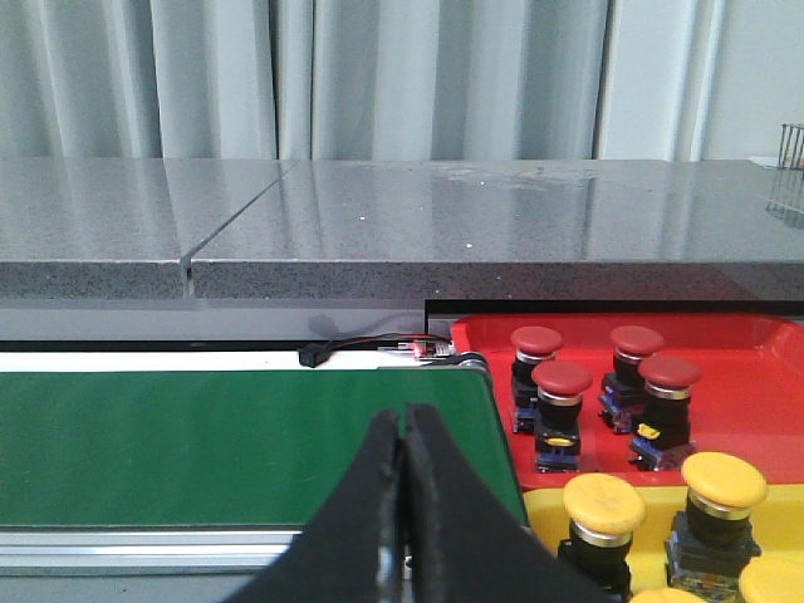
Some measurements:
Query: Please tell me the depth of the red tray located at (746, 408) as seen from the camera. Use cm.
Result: 50.7
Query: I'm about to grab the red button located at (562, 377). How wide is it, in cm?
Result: 3.7
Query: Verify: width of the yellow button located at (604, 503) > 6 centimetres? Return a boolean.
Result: False
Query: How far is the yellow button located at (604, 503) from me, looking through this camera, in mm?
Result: 285
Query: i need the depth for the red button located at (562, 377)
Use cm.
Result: 40.1
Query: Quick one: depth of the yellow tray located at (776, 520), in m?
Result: 0.357
